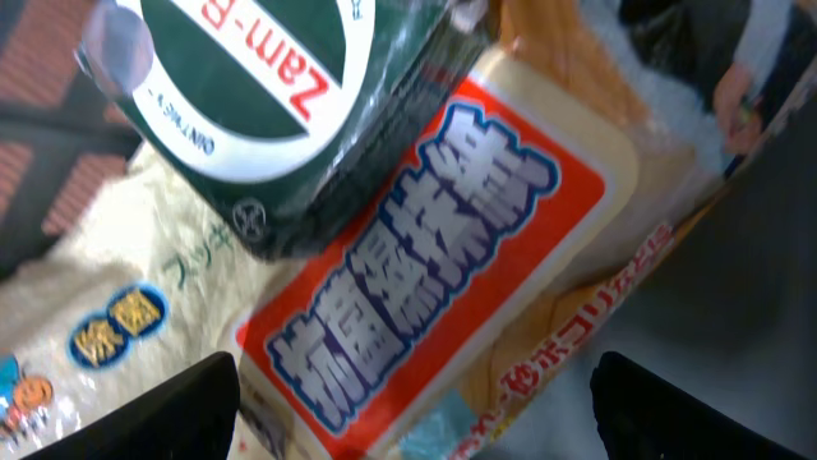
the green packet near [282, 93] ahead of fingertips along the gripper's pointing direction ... 9 mm
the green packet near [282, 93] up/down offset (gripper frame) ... Up: 61 mm
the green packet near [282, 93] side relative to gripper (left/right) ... Left
